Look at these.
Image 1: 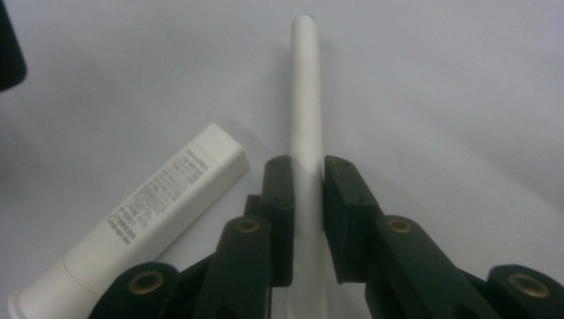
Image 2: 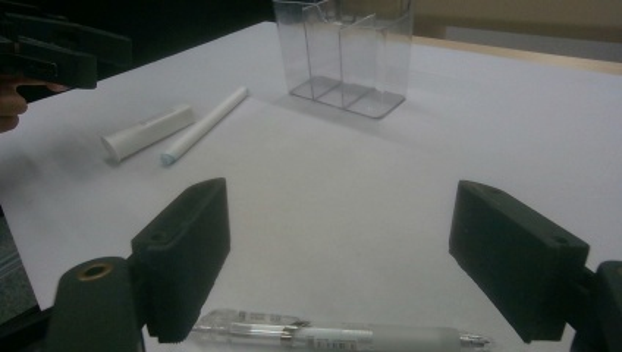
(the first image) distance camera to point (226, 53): 15 centimeters.
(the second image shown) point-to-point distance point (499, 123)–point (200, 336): 29 centimeters.
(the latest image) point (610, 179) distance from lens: 22 centimeters.
